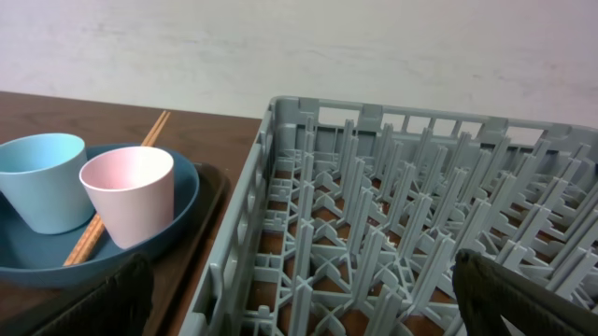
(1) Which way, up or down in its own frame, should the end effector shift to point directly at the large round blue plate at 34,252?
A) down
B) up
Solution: A) down
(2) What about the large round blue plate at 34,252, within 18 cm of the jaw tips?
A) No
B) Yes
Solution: A) No
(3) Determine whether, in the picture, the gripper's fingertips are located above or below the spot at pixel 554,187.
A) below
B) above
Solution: A) below
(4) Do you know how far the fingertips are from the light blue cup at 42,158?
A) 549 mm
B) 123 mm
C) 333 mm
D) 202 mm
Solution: C) 333 mm
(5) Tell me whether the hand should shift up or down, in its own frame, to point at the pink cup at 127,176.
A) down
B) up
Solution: A) down
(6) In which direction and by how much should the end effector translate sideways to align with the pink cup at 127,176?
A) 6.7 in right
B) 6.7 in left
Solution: B) 6.7 in left
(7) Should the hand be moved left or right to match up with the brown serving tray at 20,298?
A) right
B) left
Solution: B) left
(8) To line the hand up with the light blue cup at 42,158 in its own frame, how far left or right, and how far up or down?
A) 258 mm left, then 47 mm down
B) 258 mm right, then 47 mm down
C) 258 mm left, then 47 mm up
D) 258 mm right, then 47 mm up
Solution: A) 258 mm left, then 47 mm down
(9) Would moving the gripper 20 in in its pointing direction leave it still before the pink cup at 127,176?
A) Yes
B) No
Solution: B) No
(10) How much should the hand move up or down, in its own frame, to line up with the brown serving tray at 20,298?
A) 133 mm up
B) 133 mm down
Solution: B) 133 mm down
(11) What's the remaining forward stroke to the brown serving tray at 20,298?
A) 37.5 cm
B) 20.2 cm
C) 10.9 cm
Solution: C) 10.9 cm
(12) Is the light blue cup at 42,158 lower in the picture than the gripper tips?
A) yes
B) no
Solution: B) no
